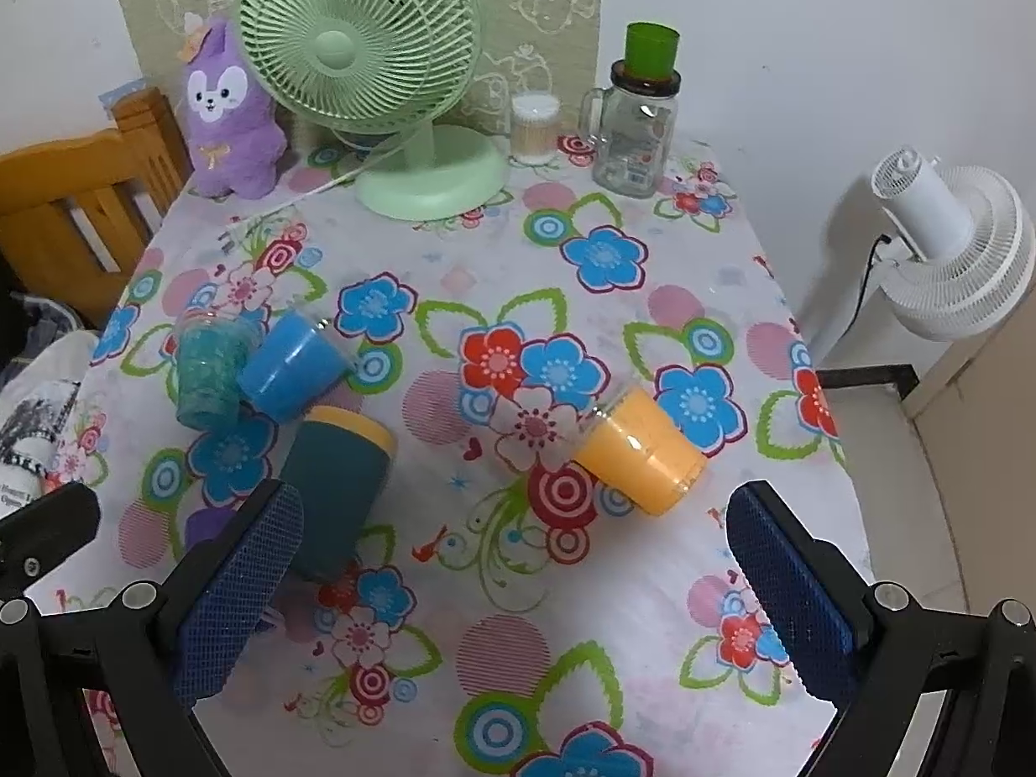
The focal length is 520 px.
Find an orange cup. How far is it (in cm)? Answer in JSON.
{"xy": [640, 453], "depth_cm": 30.5}
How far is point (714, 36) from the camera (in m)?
0.521
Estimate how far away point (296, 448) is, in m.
0.313
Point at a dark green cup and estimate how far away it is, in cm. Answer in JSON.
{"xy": [337, 478], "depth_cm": 30.0}
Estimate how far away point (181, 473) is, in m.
0.347
